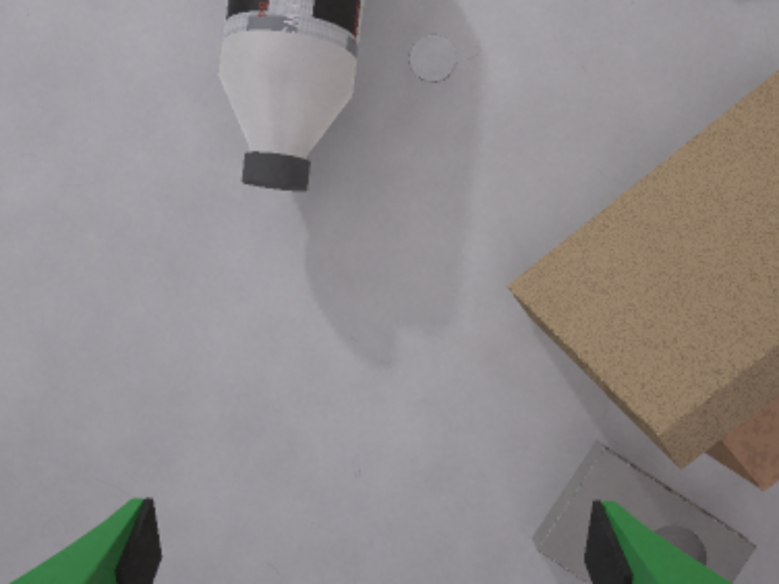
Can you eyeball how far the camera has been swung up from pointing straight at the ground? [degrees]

3

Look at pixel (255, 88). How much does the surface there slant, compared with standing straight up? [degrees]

55

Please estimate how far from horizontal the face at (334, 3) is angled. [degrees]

45

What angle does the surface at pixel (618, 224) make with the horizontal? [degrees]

55

